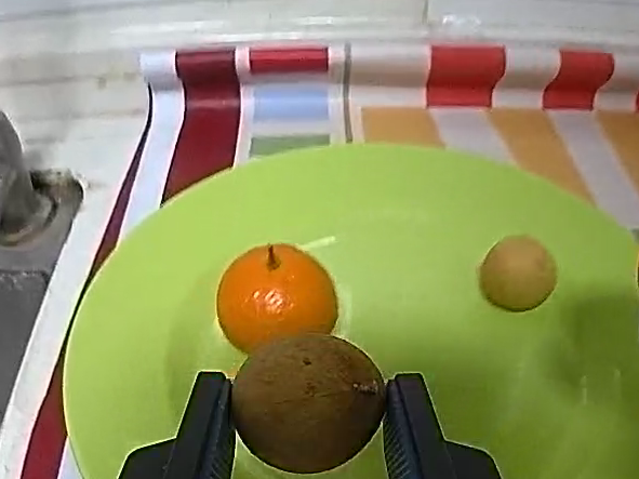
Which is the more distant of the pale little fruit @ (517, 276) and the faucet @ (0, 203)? The faucet.
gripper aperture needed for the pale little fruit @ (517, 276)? 3 cm.
